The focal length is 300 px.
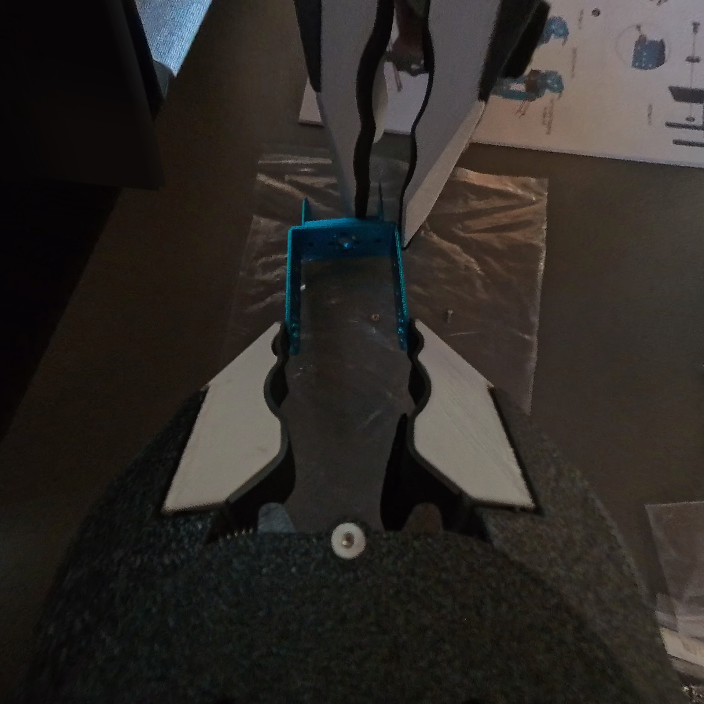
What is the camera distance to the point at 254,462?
69mm

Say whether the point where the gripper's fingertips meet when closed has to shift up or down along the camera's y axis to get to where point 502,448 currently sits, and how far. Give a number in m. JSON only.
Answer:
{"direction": "down", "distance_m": 0.039}

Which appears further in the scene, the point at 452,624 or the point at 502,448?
the point at 502,448

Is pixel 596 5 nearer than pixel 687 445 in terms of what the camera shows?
No

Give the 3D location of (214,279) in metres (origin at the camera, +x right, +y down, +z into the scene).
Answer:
(-0.083, -0.044, 0.178)

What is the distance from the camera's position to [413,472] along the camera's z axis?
0.237ft

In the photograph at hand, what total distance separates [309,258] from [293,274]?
0.028m

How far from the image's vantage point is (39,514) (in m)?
0.163

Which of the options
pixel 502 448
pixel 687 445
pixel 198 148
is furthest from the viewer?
pixel 198 148

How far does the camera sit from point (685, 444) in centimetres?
15.7

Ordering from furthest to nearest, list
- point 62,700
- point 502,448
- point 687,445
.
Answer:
point 687,445
point 502,448
point 62,700

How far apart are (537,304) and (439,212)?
3.13 inches

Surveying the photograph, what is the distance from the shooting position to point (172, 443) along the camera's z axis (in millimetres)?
74

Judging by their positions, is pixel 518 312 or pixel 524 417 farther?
pixel 518 312

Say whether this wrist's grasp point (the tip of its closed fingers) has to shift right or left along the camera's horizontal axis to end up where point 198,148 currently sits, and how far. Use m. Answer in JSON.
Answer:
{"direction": "left", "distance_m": 0.098}

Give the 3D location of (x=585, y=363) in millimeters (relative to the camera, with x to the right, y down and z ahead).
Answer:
(131, 7, 165)

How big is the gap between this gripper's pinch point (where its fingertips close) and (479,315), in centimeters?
7.7

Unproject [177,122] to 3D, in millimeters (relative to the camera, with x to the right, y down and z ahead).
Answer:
(-114, -151, 194)

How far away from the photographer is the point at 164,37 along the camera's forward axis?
113.5 cm

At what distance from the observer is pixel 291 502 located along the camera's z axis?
160 millimetres

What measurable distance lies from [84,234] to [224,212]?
0.086 metres

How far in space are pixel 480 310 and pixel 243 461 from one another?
0.496 ft

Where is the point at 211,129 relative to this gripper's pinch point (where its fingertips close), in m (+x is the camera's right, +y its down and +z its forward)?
(-0.091, -0.129, 0.040)

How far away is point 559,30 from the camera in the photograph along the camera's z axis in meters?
0.193

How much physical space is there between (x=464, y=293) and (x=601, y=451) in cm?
11.2

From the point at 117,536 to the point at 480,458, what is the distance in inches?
3.02

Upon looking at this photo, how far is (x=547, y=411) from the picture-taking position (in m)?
0.162
